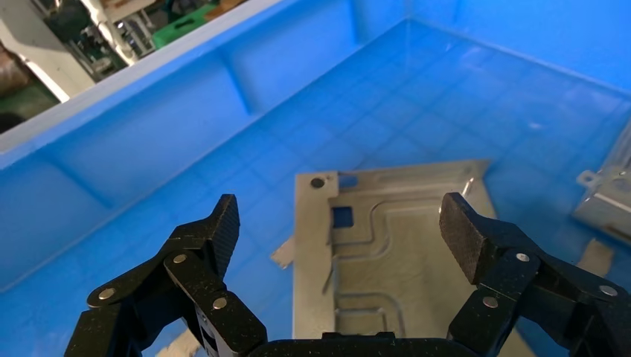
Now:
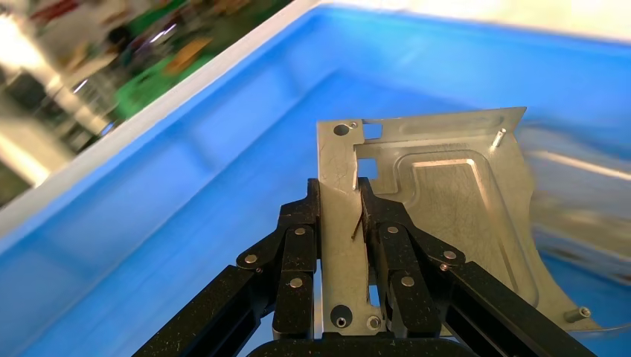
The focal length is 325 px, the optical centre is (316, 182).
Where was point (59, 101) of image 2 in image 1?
[98, 36]
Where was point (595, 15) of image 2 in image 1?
out of view
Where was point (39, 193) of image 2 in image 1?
[63, 111]
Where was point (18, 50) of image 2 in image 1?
out of view
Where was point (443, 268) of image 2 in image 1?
on the gripper
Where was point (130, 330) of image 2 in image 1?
hidden
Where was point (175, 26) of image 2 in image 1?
out of view
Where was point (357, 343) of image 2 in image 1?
on the gripper
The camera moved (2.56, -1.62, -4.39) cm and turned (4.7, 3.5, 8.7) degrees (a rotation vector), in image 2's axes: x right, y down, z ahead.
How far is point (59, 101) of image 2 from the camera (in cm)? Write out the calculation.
In image 1: (98, 36)
Lens distortion: small
Corrected for the turn = (98, 36) rotated by (-4.7, -3.5, -8.7) degrees = (57, 97)
Shift in y = 97 - 101 = -4 px, too small to triangulate
Estimated depth ≈ 203.0 cm
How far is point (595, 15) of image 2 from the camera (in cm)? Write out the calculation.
In image 1: out of view, so can't triangulate
Estimated depth ≈ 35.5 cm
